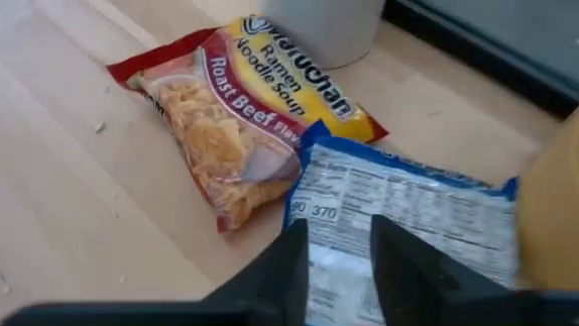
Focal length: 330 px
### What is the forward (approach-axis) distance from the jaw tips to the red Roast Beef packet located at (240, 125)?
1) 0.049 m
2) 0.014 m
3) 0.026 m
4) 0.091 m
4

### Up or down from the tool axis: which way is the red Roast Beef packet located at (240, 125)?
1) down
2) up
2

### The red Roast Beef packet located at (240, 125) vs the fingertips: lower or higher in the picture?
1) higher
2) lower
1

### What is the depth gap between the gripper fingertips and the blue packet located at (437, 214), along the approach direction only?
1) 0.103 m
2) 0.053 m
2

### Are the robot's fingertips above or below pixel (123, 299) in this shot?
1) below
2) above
2

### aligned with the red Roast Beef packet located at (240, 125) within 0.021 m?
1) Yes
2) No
2

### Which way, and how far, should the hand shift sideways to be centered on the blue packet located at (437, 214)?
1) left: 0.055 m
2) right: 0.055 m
2

